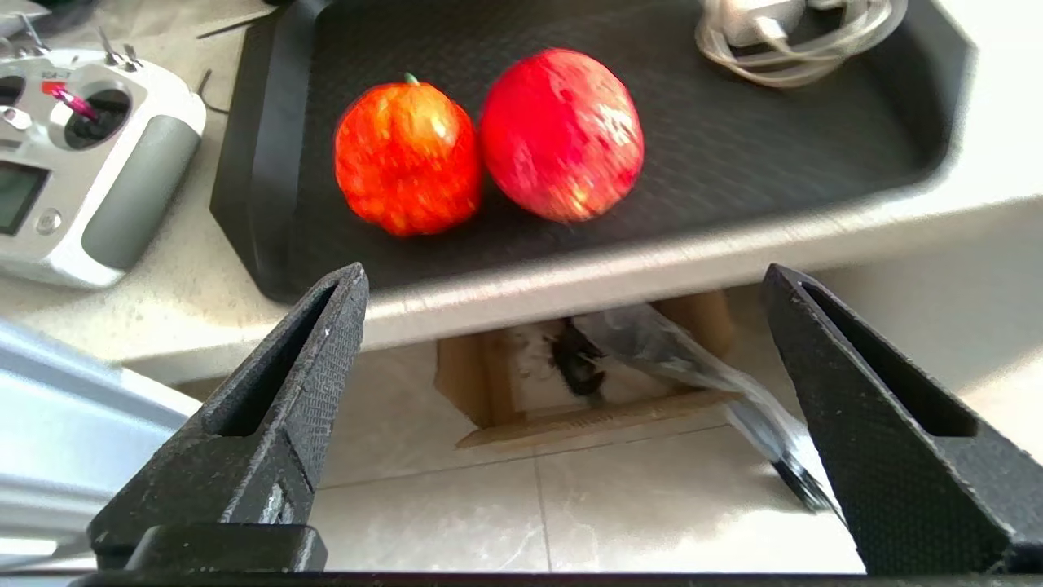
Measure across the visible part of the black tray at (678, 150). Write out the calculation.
True size ≈ 43.0 cm
Edges: (222, 150), (946, 150)
Size in the image = 946 - 222 = 724 px
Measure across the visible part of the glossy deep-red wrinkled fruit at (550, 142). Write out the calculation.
True size ≈ 7.7 cm
Edges: (490, 172), (632, 102)
Size in the image = sqrt((632 - 490)^2 + (172 - 102)^2) = 158 px
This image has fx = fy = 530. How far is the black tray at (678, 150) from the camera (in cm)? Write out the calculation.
Depth = focal length * true size / size in the image = 530 * 43.0 / 724 = 31.5 cm
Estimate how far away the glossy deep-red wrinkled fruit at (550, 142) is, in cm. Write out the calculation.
Depth = focal length * true size / size in the image = 530 * 7.7 / 158 = 25.8 cm
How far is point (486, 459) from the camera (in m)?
1.096
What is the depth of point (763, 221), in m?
0.278
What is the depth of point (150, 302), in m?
0.331
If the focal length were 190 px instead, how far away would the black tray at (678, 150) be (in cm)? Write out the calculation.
Depth = focal length * true size / size in the image = 190 * 43.0 / 724 = 11.3 cm
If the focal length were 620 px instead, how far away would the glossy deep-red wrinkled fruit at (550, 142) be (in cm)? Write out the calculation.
Depth = focal length * true size / size in the image = 620 * 7.7 / 158 = 30.2 cm
